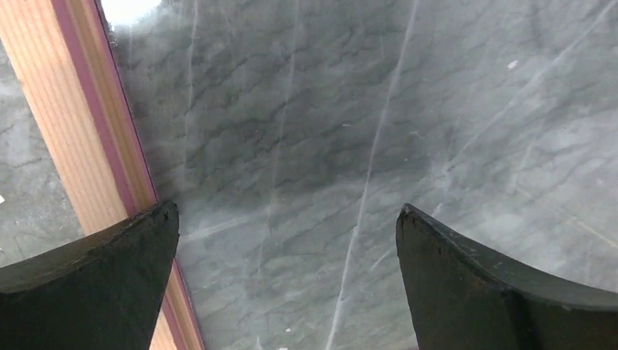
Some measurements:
1. Estimate the camera's range to pixel x=309, y=289. A rough figure will do.
188 mm or so.
2. Say how much deeper pixel x=594, y=250 sits than pixel x=358, y=264. A rough figure will do.
By about 34 mm.
3. is pixel x=122, y=328 nearer to camera compared to pixel x=158, y=249
Yes.
4. Checking: how far is pixel x=353, y=296 from my camera right now? A rough figure will do.
Close to 196 mm.
